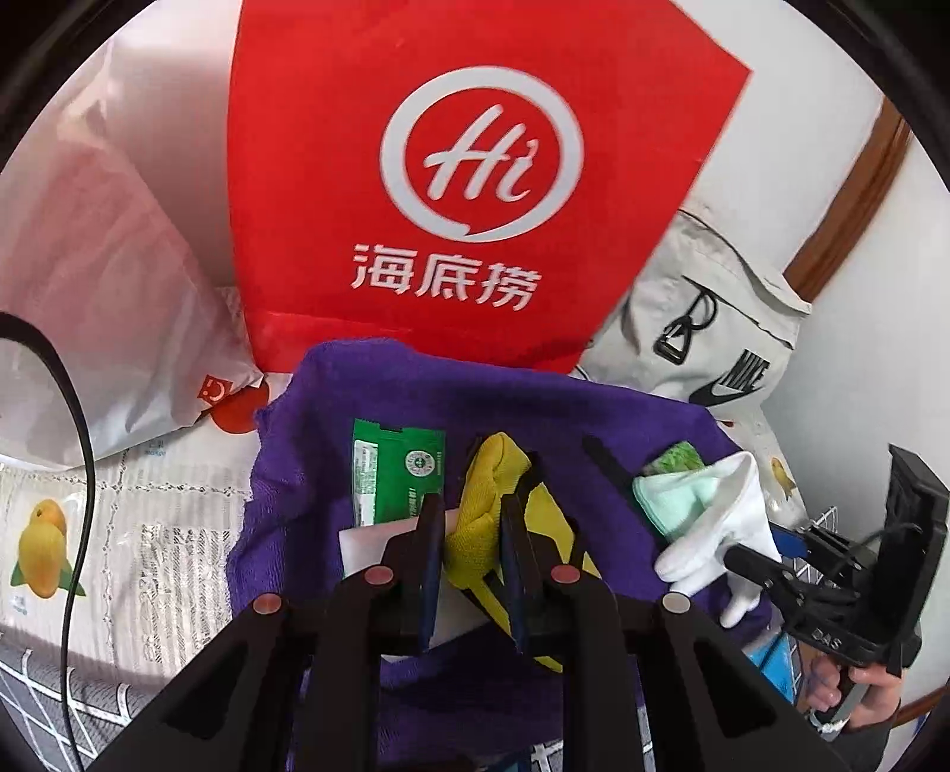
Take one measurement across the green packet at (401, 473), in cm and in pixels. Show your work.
Real size: about 5.2 cm
Edges: (352, 472), (443, 474)
Size in the image = sqrt((443 - 352)^2 + (474 - 472)^2) = 91 px
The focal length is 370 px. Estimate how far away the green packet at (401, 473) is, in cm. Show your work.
Depth = focal length * real size / size in the image = 370 * 5.2 / 91 = 21.1 cm
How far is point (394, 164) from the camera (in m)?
0.123
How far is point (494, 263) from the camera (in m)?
0.172
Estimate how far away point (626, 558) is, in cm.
21.5
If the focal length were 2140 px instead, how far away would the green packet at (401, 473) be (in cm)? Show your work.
Depth = focal length * real size / size in the image = 2140 * 5.2 / 91 = 122.3 cm
